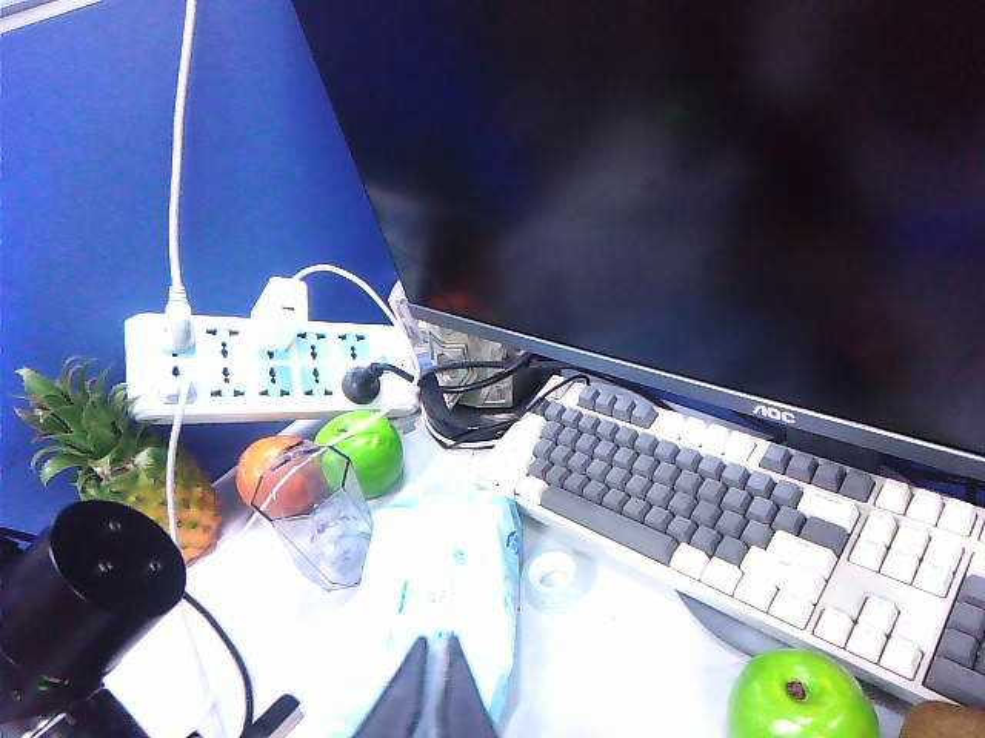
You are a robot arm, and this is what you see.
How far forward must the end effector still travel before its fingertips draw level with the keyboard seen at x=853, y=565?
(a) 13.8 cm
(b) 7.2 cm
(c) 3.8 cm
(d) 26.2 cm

(d)

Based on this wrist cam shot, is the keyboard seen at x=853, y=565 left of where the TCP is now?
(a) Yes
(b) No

(b)

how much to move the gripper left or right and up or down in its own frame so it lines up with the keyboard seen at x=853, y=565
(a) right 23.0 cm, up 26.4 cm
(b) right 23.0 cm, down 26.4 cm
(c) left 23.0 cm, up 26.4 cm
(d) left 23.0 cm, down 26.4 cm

(b)

